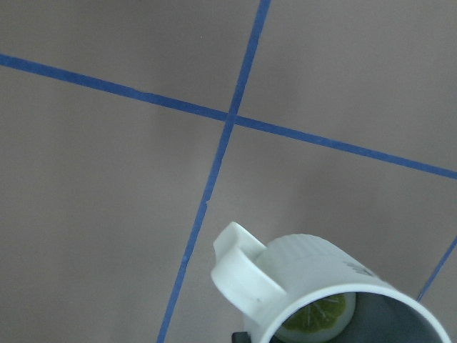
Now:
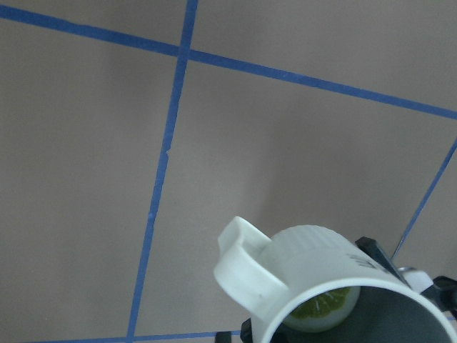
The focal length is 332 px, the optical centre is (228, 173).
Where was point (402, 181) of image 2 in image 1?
[423, 240]
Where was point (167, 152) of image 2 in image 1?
[206, 202]
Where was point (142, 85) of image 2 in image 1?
[191, 144]
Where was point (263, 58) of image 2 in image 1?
[301, 125]
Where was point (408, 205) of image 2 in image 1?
[428, 262]
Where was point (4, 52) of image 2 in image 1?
[78, 112]
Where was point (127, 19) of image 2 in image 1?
[185, 89]
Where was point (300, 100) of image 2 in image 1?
[331, 162]
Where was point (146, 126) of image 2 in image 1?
[190, 179]
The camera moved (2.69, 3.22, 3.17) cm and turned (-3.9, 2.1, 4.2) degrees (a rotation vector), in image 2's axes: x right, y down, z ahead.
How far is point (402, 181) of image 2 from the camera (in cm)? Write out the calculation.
In image 1: (423, 240)
Lens distortion: small
Corrected for the turn = (423, 240) rotated by (3.9, -2.1, -4.2) degrees = (409, 202)
Disparity in y = 202 - 181 = 21 px
Pixels from centre = 202 - 173 = 29 px
Depth = (focal length * move down - pixels from centre * move ahead) / disparity = (332 * 3.22 - 29 * 3.17) / 21 = (1069.04 - 91.93) / 21 = 977.11 / 21 = 46.5 cm
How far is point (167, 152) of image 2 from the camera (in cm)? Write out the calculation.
In image 1: (206, 202)
Lens distortion: small
Corrected for the turn = (206, 202) rotated by (3.9, -2.1, -4.2) degrees = (195, 181)
Disparity in y = 181 - 152 = 29 px
Pixels from centre = 181 - 173 = 8 px
Depth = (focal length * move down - pixels from centre * move ahead) / disparity = (332 * 3.22 - 8 * 3.17) / 29 = (1069.04 - 25.36) / 29 = 1043.68 / 29 = 36.0 cm
